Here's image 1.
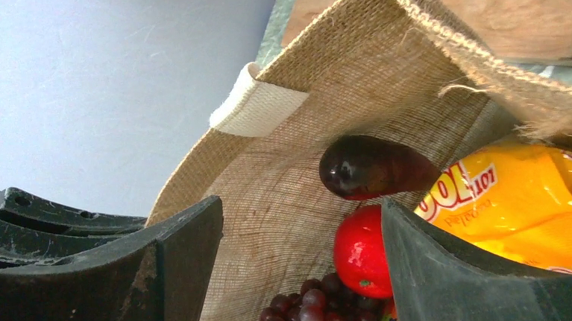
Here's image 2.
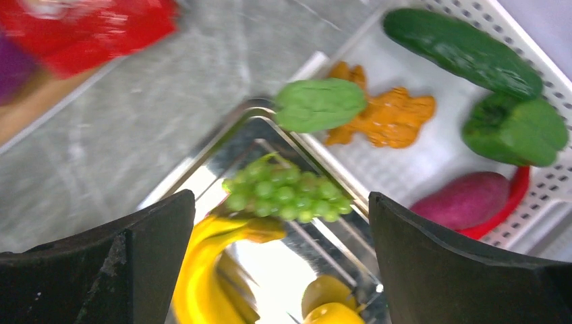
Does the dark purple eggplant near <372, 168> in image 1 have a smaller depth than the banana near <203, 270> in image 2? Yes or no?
Yes.
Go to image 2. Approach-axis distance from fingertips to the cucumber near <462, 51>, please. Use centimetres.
18.6 cm.
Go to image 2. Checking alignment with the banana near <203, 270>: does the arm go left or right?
Left.
